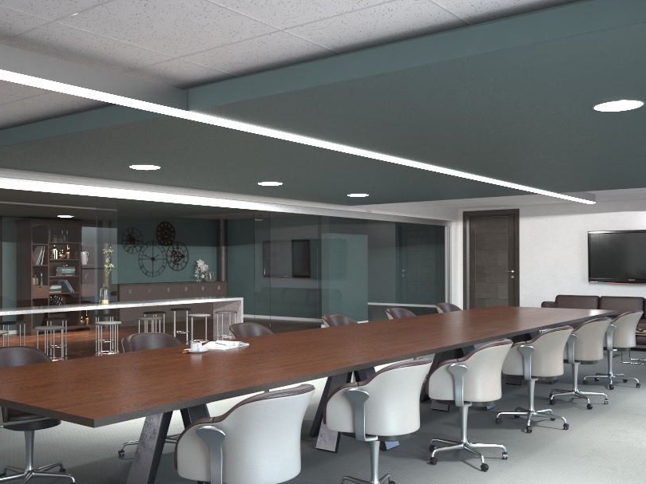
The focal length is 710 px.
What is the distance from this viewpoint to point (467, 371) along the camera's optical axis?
421 cm

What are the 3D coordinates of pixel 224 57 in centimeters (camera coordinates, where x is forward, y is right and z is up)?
(329, -46, 86)

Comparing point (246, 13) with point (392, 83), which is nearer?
point (246, 13)

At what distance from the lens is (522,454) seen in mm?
4535

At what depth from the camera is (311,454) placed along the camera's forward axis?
452cm

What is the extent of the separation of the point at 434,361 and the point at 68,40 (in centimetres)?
422

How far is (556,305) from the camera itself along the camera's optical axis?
10788 mm

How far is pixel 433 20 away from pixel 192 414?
6.98ft

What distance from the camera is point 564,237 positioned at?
11701mm

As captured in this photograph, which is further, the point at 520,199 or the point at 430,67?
the point at 520,199

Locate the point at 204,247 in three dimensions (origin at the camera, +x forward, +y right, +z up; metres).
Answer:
(15.88, -2.68, -0.13)

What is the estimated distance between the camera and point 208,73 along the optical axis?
141 inches

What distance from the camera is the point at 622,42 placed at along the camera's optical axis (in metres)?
2.61

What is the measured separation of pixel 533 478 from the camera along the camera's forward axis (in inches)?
159

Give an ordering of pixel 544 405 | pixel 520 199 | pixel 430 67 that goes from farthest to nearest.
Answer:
pixel 520 199, pixel 544 405, pixel 430 67

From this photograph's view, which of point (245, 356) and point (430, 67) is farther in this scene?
point (245, 356)

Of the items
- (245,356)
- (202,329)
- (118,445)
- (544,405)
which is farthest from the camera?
(202,329)

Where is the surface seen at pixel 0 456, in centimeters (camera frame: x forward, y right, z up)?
(445, -206, -137)

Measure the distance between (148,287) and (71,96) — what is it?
1039 centimetres

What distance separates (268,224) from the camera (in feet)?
28.8

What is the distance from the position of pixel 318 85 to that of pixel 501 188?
4938 mm

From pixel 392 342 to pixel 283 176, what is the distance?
7.91 feet

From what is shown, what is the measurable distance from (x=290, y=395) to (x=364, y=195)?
589cm
